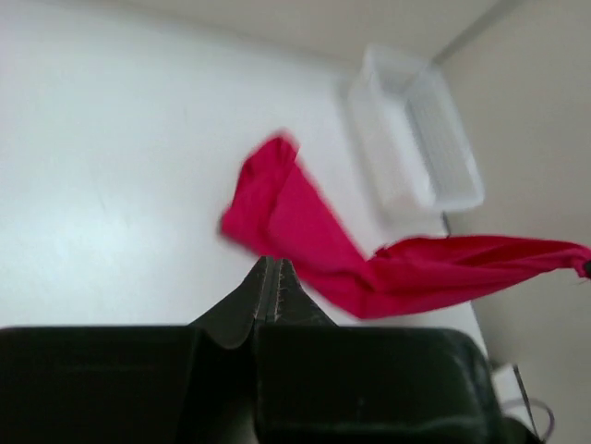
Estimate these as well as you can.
[request] Report the depth value at point [288, 70].
[reply] Roughly 0.724 m.
[request] Along the viewing direction, how far away is point [487, 201]?
[reply] Roughly 0.823 m.
[request] How far does the camera sit from point [315, 147]?
[reply] Around 0.693 m.
[request] How long would a straight line from point [86, 205] to point [512, 263] be?
[reply] About 0.533 m, straight-line.
[request] the depth at point [512, 263]?
[reply] It's roughly 0.454 m from the lens.
[request] Compute the depth of point [86, 205] in camera coordinates.
[reply] I'd estimate 0.437 m.
[request] Give the depth of point [183, 242] relative to the camera.
[reply] About 0.491 m.
